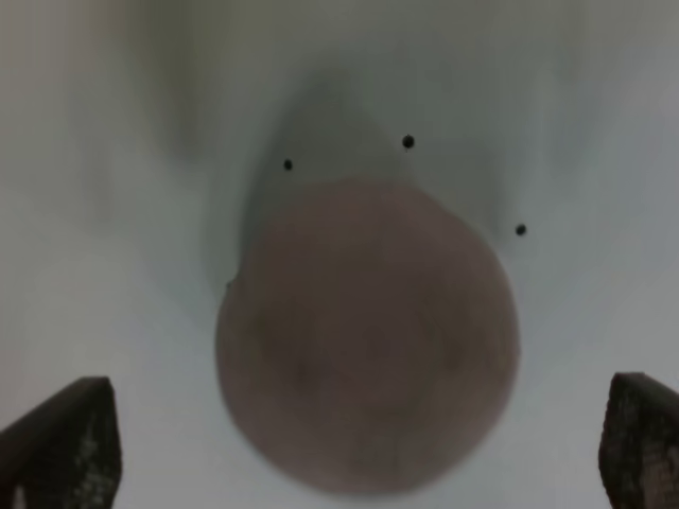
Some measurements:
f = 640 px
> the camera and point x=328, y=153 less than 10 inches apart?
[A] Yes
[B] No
[A] Yes
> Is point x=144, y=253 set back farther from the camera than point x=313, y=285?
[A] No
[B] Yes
[B] Yes
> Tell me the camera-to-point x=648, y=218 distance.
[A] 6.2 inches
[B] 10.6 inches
[A] 6.2 inches
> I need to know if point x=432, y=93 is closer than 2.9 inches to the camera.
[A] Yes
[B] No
[B] No
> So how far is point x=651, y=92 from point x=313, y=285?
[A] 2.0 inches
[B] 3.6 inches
[B] 3.6 inches
